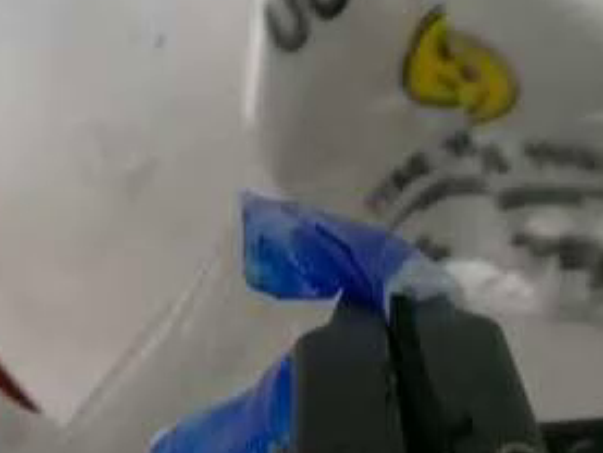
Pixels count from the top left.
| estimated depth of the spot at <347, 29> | 0.482 m |
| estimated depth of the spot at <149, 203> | 0.703 m |
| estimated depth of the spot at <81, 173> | 0.715 m |
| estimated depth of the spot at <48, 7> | 0.612 m |
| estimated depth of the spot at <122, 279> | 0.790 m |
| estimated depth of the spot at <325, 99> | 0.500 m |
